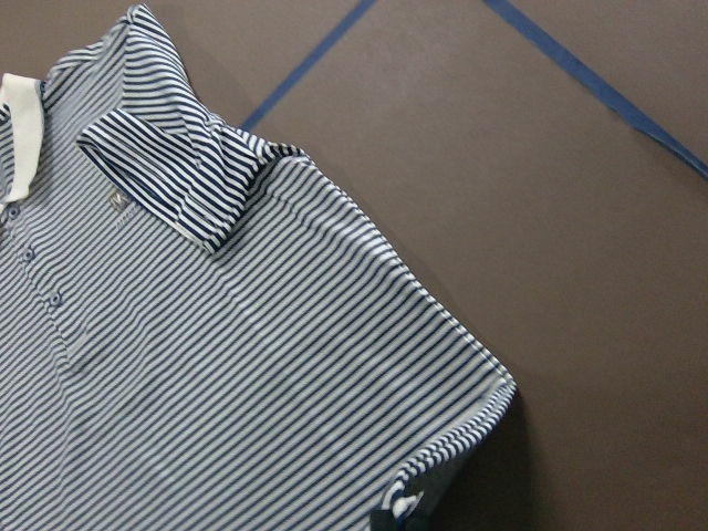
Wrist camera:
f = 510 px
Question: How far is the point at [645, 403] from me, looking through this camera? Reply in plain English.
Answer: About 26.4 cm.

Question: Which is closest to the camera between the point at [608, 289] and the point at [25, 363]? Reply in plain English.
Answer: The nearer one is the point at [608, 289].

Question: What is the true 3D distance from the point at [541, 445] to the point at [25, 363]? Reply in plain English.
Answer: Looks like 39.9 cm.

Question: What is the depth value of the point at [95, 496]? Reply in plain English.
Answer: 36.9 cm from the camera.

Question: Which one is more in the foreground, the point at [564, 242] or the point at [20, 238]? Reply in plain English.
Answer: The point at [564, 242] is closest.

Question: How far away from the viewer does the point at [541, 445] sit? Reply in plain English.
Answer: Roughly 27.7 cm.

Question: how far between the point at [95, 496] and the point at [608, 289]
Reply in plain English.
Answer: Roughly 37.2 cm.

